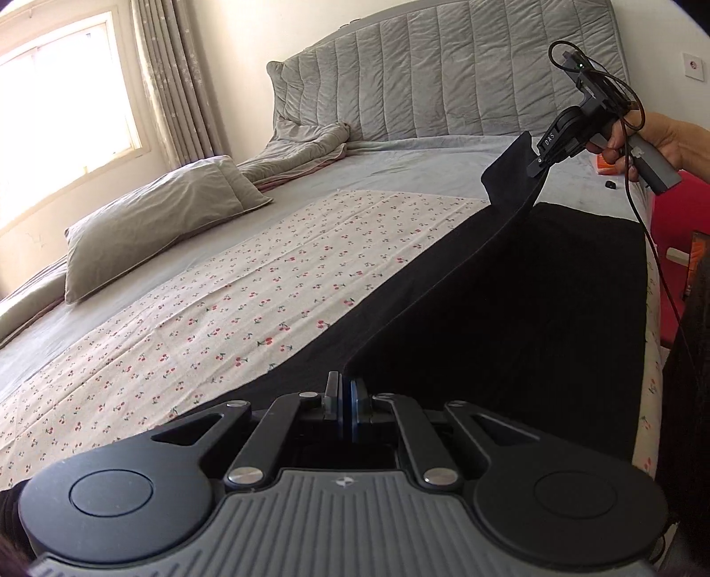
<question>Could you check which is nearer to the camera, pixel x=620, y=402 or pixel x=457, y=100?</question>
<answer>pixel x=620, y=402</answer>
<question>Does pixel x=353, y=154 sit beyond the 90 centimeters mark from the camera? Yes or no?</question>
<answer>yes</answer>
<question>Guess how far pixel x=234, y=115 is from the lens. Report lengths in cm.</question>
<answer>about 214.8 centimeters</answer>
